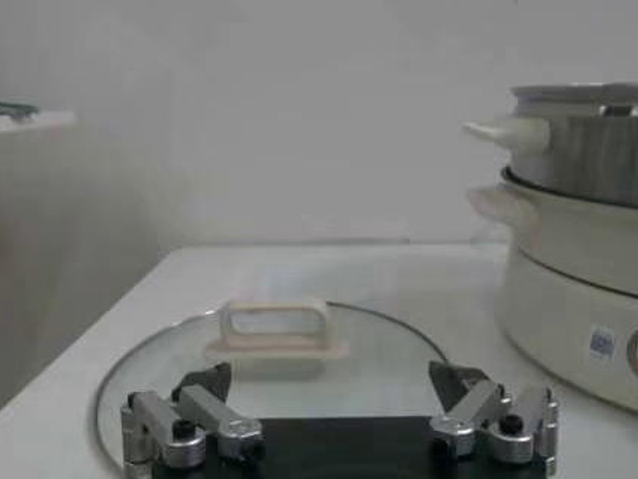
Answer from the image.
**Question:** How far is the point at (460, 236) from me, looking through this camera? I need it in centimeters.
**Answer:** ~73.2 centimeters.

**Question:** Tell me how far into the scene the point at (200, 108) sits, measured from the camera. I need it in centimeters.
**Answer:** ~70.2 centimeters.

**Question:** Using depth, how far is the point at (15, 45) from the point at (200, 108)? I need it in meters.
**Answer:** ~0.276 meters.

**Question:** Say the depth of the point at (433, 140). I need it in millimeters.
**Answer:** ~698 millimeters.

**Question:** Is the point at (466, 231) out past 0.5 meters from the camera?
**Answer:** Yes.

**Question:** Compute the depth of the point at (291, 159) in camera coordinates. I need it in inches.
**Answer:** ~28.2 inches.

